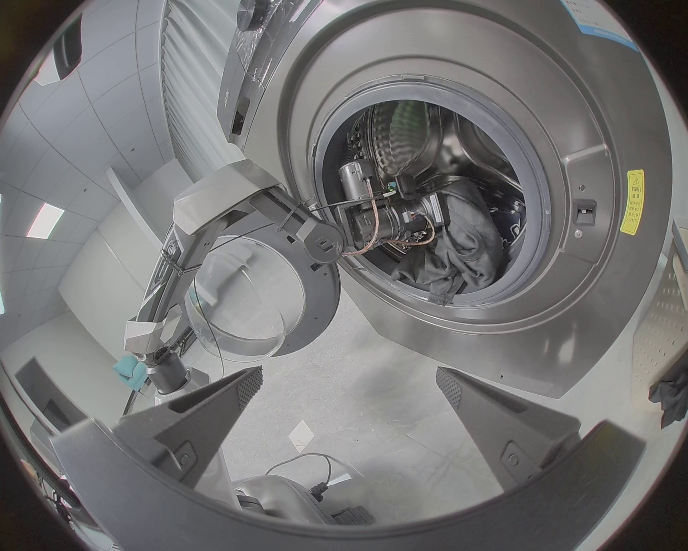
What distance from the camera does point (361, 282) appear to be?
0.441 meters

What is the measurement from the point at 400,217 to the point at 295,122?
20.2 centimetres

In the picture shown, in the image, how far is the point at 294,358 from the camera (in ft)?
2.788

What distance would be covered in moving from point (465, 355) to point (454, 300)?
0.641ft

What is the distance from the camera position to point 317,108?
7.01 inches

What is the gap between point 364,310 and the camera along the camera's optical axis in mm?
566

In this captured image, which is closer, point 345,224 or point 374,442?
point 345,224

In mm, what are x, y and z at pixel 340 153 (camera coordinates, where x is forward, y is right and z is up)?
(254, -6, 186)

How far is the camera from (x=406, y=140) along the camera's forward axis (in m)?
0.389

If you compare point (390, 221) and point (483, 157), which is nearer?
point (390, 221)

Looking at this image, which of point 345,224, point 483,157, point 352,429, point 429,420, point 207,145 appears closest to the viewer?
point 345,224

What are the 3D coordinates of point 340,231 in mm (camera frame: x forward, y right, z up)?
(235, -5, 56)

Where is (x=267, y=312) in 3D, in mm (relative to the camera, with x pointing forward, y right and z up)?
(432, -190, -92)

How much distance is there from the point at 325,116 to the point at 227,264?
13.13 inches

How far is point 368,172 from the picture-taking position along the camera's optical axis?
8.97 inches

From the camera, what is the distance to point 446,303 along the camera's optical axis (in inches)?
11.26

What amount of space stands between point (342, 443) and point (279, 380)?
45.4 cm

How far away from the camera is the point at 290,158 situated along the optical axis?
27.8cm

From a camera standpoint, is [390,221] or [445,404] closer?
[390,221]

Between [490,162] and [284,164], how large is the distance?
415 mm

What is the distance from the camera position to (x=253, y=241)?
34.4 cm

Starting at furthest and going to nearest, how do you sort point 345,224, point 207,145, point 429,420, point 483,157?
1. point 207,145
2. point 429,420
3. point 483,157
4. point 345,224

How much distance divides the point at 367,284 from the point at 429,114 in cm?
41.3
